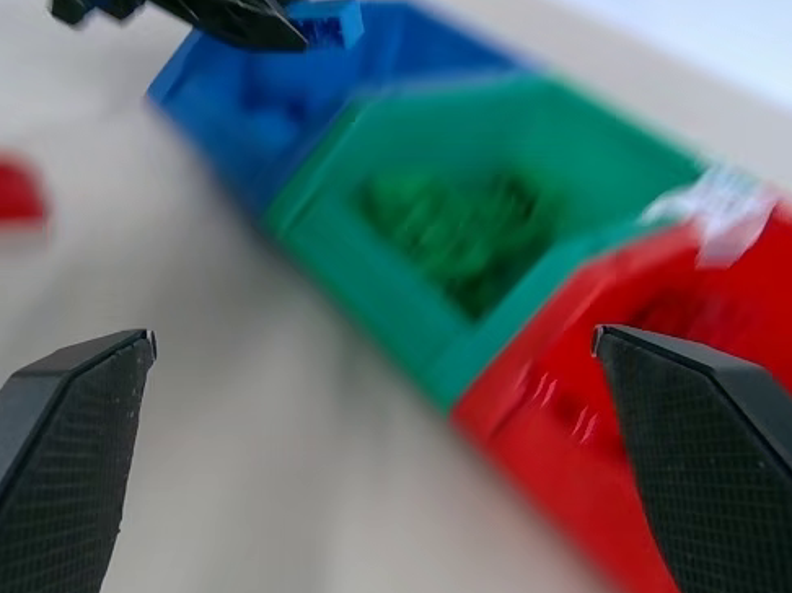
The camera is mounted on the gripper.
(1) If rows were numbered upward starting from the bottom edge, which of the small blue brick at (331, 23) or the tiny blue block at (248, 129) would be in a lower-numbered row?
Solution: the tiny blue block
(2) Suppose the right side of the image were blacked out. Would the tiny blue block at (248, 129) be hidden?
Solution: no
